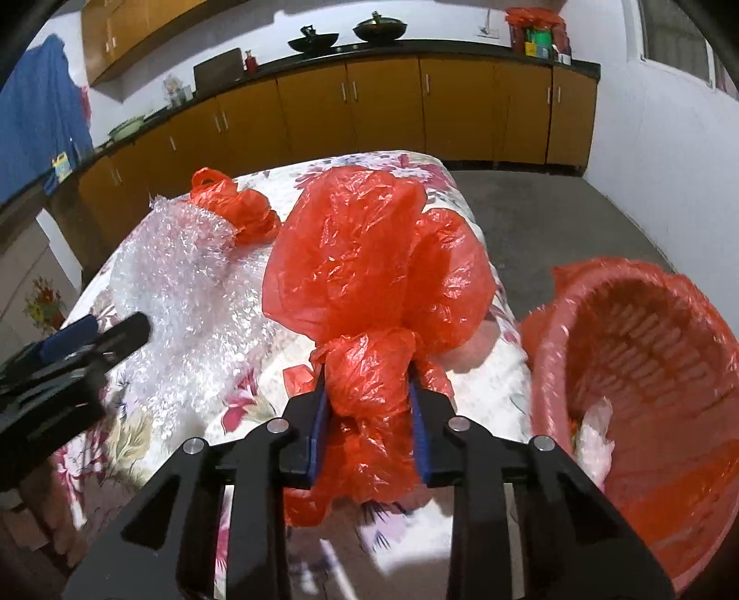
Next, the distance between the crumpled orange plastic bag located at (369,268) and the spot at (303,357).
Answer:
roughly 0.084 m
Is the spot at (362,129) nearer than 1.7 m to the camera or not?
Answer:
yes
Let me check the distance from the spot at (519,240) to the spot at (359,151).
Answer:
roughly 0.985 m
